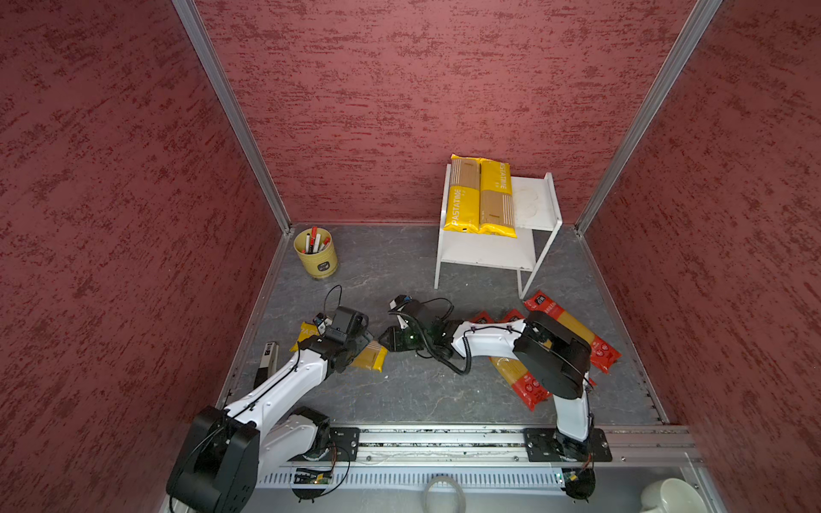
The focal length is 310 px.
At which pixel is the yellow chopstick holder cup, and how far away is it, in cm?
(315, 247), 102.1 cm
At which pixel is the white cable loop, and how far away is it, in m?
(446, 478), 0.716 m
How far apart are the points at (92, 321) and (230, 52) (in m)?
0.695
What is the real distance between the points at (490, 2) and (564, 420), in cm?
92.2
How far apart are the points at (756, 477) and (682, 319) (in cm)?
33.0
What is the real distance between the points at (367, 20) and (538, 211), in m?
0.624
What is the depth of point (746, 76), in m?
0.644
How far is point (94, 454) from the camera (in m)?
0.535
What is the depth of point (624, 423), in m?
0.797
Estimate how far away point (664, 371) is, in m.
0.852
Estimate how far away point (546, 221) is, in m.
0.786
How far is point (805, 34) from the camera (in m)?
0.547
